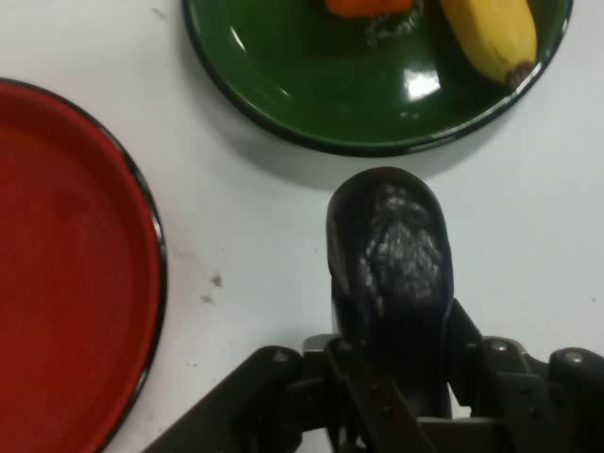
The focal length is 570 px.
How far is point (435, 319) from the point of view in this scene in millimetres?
155

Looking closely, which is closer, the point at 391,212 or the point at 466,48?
the point at 391,212

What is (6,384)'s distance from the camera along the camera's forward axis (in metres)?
0.315

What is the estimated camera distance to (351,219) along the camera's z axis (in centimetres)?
16.2

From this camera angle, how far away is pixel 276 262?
1.082 ft

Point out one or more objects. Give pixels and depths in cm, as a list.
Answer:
- eggplant (392,260): 15.6 cm
- green plate (283,104): 33.8 cm

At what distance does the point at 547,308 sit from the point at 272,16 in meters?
0.233

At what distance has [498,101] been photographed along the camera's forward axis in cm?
30.7

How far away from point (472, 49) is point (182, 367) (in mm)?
233

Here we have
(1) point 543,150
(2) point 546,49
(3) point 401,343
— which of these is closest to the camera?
(3) point 401,343

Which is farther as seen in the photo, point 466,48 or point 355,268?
point 466,48

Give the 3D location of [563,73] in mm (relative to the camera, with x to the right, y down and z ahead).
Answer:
(157, -92, 347)

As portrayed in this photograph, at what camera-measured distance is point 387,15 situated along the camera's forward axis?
1.131 feet

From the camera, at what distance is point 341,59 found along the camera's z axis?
34.5cm

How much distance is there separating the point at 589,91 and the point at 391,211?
24.7cm

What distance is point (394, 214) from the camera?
160 mm

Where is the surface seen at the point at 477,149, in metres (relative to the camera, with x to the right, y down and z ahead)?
(0.103, -0.045, 0.340)

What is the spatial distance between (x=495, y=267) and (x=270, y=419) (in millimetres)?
234
